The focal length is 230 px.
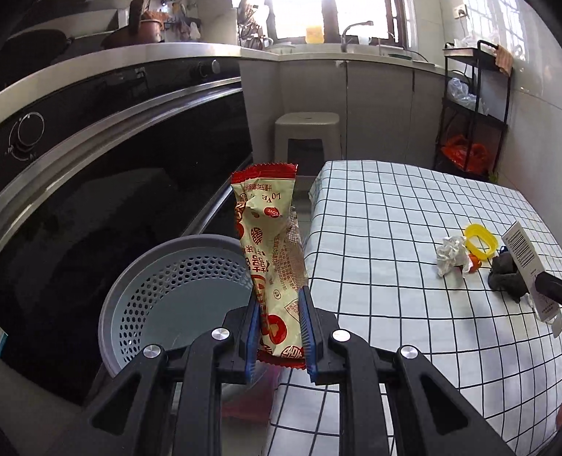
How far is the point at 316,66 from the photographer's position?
912mm

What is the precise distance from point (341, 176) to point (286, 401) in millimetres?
454

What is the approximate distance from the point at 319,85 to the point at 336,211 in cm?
92.4

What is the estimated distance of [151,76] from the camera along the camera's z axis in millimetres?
290

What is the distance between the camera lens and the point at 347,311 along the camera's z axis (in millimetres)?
243

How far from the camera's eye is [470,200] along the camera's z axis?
0.39m

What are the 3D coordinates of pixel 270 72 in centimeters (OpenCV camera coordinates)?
(-4.7, -72.1, 85.9)

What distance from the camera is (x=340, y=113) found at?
1.05 meters

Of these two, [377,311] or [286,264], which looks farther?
[377,311]

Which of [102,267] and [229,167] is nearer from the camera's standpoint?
[102,267]

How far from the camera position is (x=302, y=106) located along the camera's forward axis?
3.538 ft

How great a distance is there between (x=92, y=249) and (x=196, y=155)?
1.052ft

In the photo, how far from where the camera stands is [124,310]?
0.883 ft

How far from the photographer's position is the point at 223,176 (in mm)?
624

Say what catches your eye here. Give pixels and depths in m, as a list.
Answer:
- cream-and-red snack wrapper [271,254]: 0.107 m
- grey perforated plastic bin [171,294]: 0.361 m

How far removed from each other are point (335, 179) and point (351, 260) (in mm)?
239

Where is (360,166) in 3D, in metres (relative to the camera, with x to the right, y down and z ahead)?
(0.197, -0.155, 0.522)
